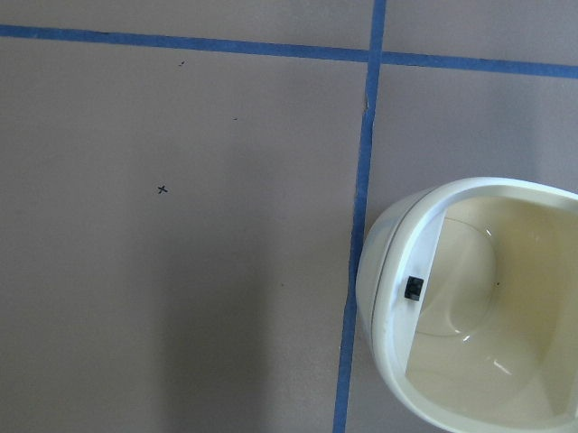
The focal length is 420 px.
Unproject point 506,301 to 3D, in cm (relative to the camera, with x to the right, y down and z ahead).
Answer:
(17.5, 7.0, 33.8)

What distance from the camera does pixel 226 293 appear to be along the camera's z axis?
354 millimetres

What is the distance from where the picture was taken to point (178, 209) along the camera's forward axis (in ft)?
1.161

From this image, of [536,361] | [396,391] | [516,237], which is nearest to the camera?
[396,391]

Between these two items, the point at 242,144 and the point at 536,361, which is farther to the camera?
the point at 242,144

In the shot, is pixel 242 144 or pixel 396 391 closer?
pixel 396 391

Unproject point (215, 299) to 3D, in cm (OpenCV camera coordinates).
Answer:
(-6.3, 7.2, 35.4)

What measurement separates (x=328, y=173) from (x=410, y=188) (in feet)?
0.228

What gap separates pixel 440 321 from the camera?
34.6 cm

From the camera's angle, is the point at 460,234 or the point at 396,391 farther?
the point at 460,234

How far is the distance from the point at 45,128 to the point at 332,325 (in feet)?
0.973

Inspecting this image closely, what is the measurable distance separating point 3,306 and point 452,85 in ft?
1.399

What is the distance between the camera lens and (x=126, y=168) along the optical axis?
0.355 m

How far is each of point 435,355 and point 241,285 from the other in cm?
17.0

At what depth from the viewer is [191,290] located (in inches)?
13.97

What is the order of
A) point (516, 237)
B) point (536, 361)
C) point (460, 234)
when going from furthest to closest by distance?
1. point (460, 234)
2. point (516, 237)
3. point (536, 361)

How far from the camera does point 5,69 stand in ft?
1.172

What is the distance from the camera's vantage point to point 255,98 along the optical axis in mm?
350

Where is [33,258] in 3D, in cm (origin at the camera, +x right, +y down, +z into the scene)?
(-22.0, 3.7, 35.8)

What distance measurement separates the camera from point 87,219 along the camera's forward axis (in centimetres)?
35.7

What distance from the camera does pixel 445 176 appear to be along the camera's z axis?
347 mm

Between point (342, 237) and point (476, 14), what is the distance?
0.215m

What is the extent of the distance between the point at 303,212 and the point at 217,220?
74 mm
